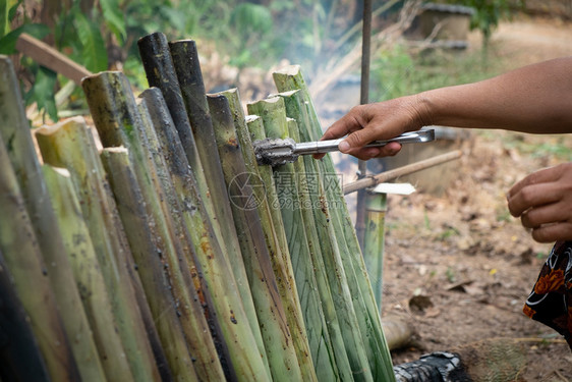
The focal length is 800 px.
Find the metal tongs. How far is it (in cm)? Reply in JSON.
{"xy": [307, 148], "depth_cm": 117.6}
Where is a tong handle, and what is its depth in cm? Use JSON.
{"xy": [374, 144], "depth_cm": 126.6}
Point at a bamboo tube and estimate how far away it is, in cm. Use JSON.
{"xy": [214, 179], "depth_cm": 109.9}
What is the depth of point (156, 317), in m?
0.992
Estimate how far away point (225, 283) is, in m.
1.060
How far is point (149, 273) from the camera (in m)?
0.985
